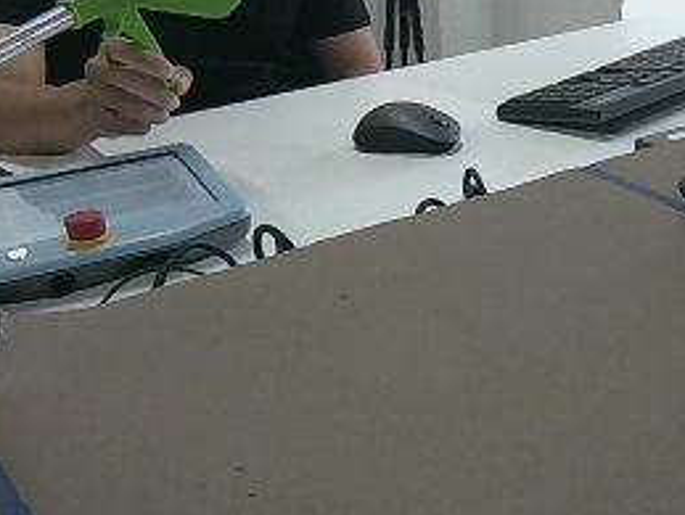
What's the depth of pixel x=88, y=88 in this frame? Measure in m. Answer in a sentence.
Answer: From where the picture was taken, pixel x=88, y=88 is about 1.139 m away.
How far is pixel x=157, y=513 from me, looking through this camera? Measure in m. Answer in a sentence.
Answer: The distance from the camera to pixel x=157, y=513 is 0.464 m.
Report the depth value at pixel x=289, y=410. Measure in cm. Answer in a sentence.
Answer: From the viewpoint of this photo, pixel x=289, y=410 is 52.4 cm away.
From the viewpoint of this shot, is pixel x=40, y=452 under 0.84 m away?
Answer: yes
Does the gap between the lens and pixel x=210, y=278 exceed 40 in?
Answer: no
